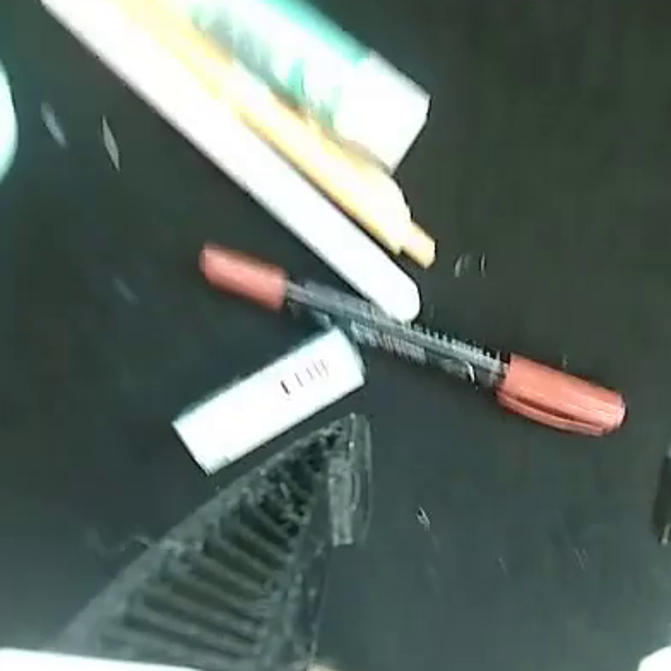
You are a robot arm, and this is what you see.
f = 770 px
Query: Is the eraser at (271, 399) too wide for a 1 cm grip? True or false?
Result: true
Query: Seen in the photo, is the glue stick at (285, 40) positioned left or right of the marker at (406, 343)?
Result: left
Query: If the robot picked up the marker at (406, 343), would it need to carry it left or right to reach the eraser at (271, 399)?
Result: left
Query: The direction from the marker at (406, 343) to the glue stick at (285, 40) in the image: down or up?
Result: up
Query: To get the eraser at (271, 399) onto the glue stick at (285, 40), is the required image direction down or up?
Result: up
